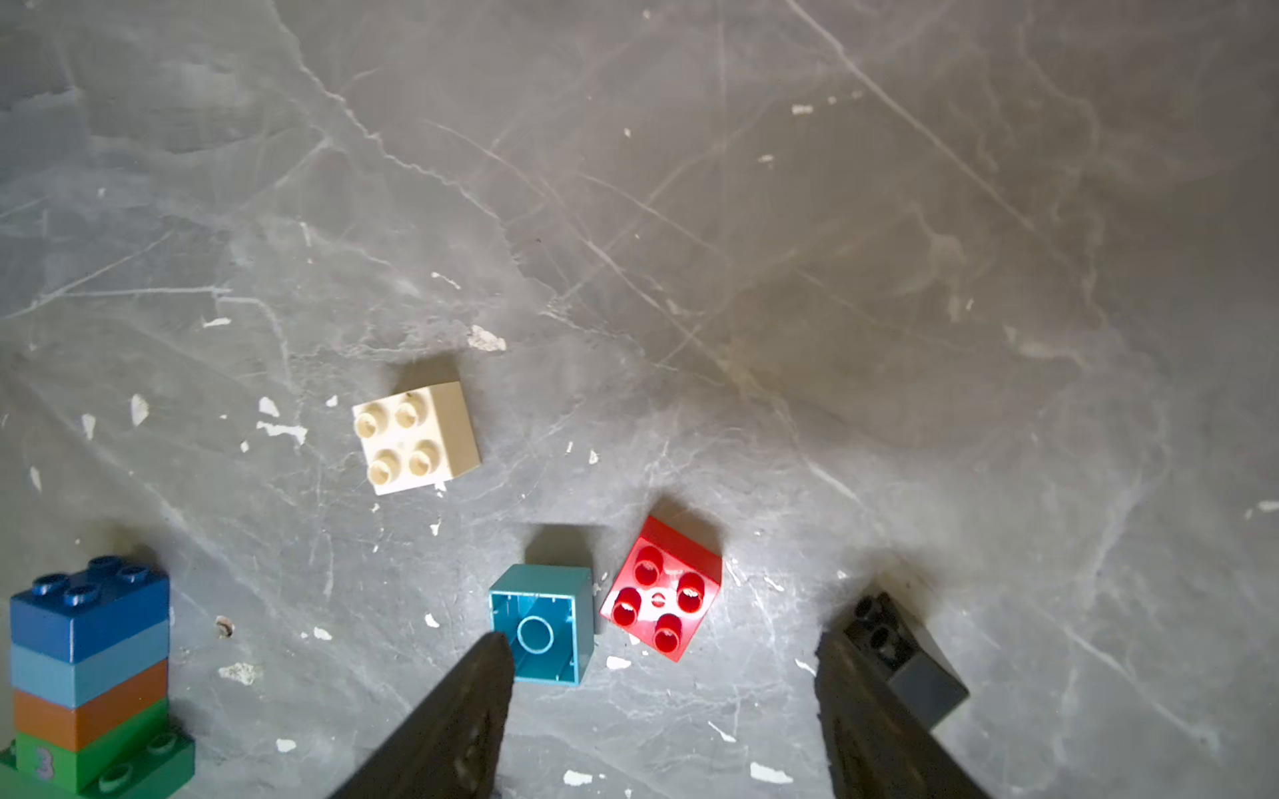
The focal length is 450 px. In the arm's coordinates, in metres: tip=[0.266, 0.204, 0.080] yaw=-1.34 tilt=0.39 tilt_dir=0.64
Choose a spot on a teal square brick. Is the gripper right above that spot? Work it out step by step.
Teal square brick: pixel (539, 597)
Spot straight below the gripper: (689, 523)
Offset right in the picture ≈ -0.054 m
Offset up in the picture ≈ -0.025 m
Picture right, in the arm's axes = (cos(yaw), sin(yaw)) = (cos(-1.34), sin(-1.34)) = (0.229, -0.973)
Picture up, in the arm's axes = (-sin(yaw), cos(yaw)) = (0.973, 0.229)
Move = offset right · picture right + offset up · picture up = -0.054 · (0.229, -0.973) + (-0.025) · (0.973, 0.229) = (-0.037, 0.047) m
Target = tip + move = (0.266, 0.204) + (-0.037, 0.047) = (0.229, 0.251) m
Length of the move = √((-0.037)² + 0.047²) = 0.060 m
Lined up (within 0.02 m)? 0.060 ≥ 0.02, so no
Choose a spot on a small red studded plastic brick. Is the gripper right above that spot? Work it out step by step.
Small red studded plastic brick: pixel (663, 592)
Spot straight below the gripper: (689, 523)
Offset right in the picture ≈ -0.007 m
Offset up in the picture ≈ -0.016 m
Picture right, in the arm's axes = (cos(yaw), sin(yaw)) = (cos(-1.34), sin(-1.34)) = (0.229, -0.973)
Picture up, in the arm's axes = (-sin(yaw), cos(yaw)) = (0.973, 0.229)
Move = offset right · picture right + offset up · picture up = -0.007 · (0.229, -0.973) + (-0.016) · (0.973, 0.229) = (-0.017, 0.003) m
Target = tip + move = (0.266, 0.204) + (-0.017, 0.003) = (0.249, 0.207) m
Length of the move = √((-0.017)² + 0.003²) = 0.017 m
Lined up (within 0.02 m)? 0.017 < 0.02, so yes
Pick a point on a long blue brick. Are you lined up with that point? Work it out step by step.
Long blue brick: pixel (122, 611)
Spot straight below the gripper: (689, 523)
Offset right in the picture ≈ -0.237 m
Offset up in the picture ≈ -0.042 m
Picture right, in the arm's axes = (cos(yaw), sin(yaw)) = (cos(-1.34), sin(-1.34)) = (0.229, -0.973)
Picture up, in the arm's axes = (-sin(yaw), cos(yaw)) = (0.973, 0.229)
Move = offset right · picture right + offset up · picture up = -0.237 · (0.229, -0.973) + (-0.042) · (0.973, 0.229) = (-0.095, 0.221) m
Target = tip + move = (0.266, 0.204) + (-0.095, 0.221) = (0.171, 0.425) m
Length of the move = √((-0.095)² + 0.221²) = 0.241 m
Lined up (within 0.02 m)? 0.241 ≥ 0.02, so no
